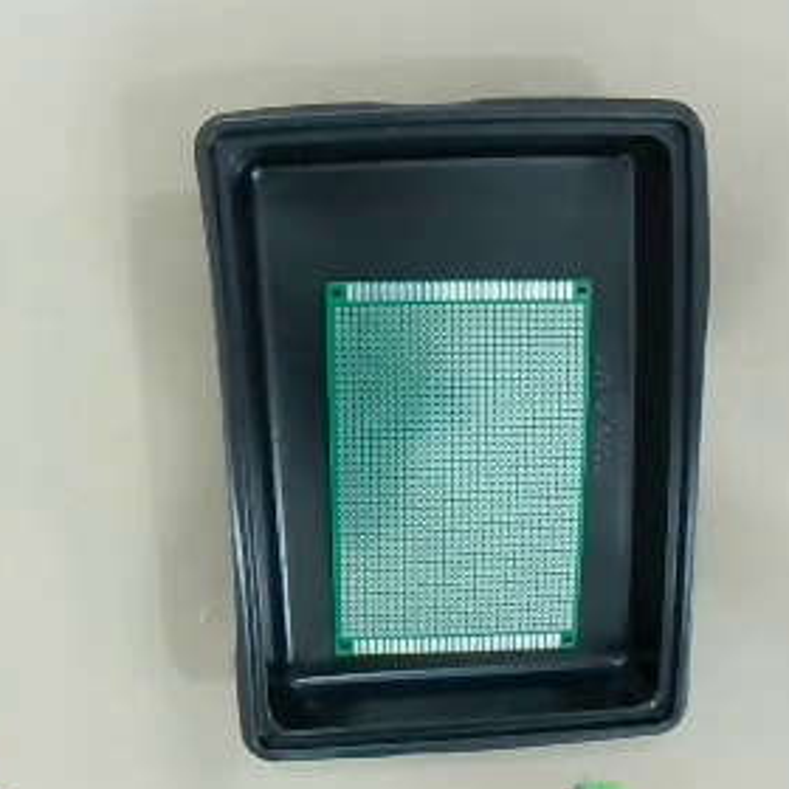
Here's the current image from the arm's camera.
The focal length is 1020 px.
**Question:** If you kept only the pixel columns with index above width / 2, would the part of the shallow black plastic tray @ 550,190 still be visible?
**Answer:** Yes.

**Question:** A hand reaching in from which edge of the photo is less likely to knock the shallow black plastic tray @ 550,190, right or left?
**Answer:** Left.

